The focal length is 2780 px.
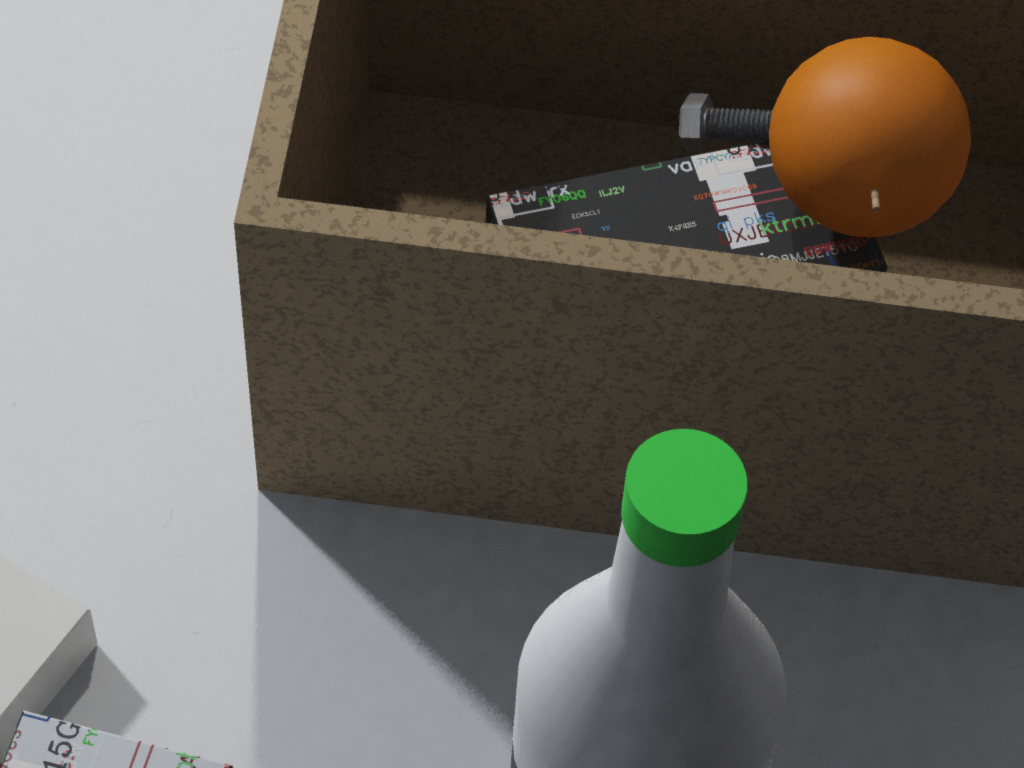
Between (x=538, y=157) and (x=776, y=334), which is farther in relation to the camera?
(x=538, y=157)

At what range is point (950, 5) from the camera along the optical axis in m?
1.03

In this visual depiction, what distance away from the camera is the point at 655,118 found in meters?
1.11

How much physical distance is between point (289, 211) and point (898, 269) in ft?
0.98

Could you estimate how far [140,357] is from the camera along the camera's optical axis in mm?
1055

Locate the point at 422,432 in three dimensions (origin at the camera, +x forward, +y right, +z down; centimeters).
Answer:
(97.7, -3.1, 1.7)

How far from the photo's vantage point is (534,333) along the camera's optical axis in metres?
0.91

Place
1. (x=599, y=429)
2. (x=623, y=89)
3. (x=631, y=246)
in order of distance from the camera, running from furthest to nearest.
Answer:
(x=623, y=89) > (x=599, y=429) > (x=631, y=246)

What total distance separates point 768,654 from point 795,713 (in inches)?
8.58

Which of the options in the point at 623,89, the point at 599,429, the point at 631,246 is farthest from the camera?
the point at 623,89

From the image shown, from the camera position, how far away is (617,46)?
1.08 metres

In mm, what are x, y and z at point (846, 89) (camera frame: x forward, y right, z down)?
(940, 113, -100)

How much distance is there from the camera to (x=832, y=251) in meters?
0.99

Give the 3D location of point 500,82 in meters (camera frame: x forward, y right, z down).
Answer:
(1.108, -0.005, -0.120)

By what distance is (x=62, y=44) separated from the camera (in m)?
1.13

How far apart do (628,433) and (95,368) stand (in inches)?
8.65

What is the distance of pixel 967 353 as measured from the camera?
2.925 feet

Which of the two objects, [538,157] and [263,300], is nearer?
[263,300]

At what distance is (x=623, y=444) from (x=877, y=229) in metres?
0.12

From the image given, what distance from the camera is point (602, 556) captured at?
3.333 ft

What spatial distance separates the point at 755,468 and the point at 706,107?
143 mm

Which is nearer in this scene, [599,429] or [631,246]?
[631,246]

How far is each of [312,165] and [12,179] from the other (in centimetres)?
18.1
